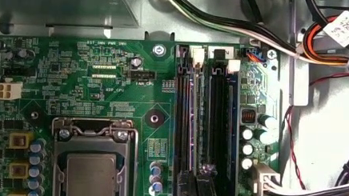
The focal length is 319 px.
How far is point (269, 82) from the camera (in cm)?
20.6
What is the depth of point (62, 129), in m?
0.196
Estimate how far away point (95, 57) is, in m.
0.202
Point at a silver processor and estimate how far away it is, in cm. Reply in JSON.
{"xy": [90, 177], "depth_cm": 19.3}
